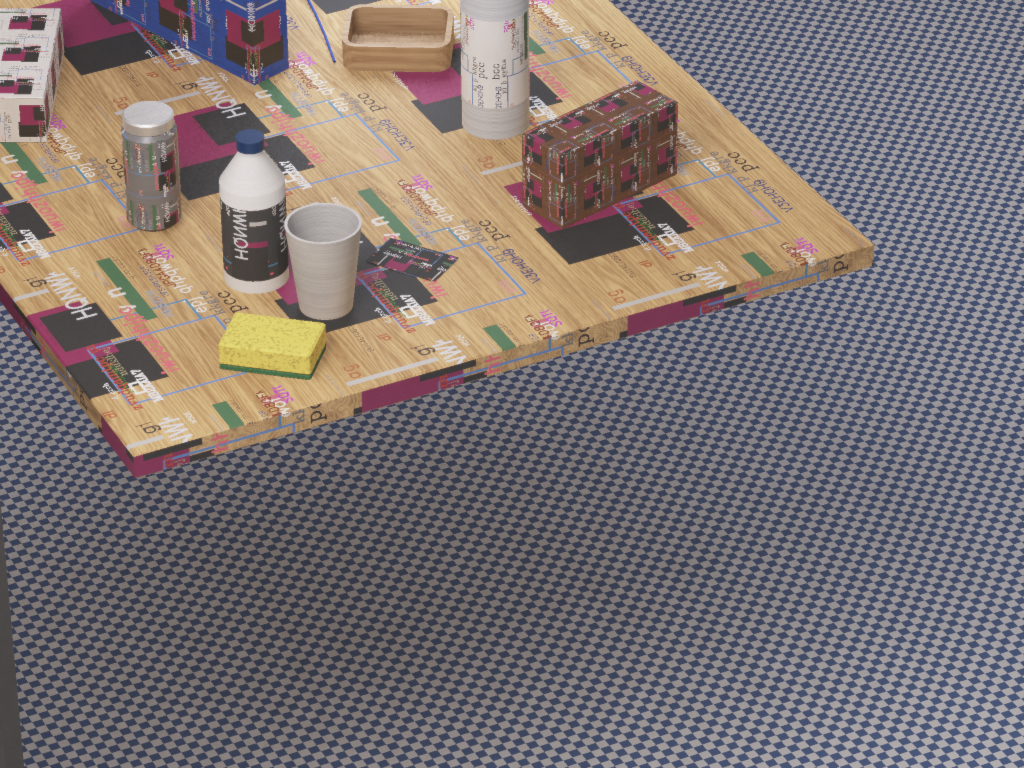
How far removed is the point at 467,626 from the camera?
5552 mm

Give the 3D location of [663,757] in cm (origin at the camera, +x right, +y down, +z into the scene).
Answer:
(18.2, 44.9, 533.2)

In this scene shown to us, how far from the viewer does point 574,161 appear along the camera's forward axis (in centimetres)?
475.7

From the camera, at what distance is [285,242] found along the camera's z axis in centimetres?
468.3

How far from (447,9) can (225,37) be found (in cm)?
26.6

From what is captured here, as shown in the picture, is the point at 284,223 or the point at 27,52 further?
the point at 27,52

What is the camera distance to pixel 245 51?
198.37 inches

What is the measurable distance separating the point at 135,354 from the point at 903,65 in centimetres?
237.5

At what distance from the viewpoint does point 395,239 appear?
477.6 cm

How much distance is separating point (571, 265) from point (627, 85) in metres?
0.248

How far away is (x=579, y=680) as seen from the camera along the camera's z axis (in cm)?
545.8

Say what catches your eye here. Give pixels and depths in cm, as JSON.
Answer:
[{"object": "jar", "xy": [151, 166], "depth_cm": 474.1}, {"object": "box", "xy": [599, 154], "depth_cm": 478.0}]

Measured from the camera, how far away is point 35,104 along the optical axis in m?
4.925

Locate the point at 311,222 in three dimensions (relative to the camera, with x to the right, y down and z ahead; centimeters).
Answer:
(-21.0, -16.9, 465.0)

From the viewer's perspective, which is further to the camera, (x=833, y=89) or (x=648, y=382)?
(x=833, y=89)

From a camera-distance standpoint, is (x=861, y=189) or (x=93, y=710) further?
(x=861, y=189)

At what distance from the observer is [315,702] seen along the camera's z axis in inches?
213.63

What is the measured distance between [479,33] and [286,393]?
560mm
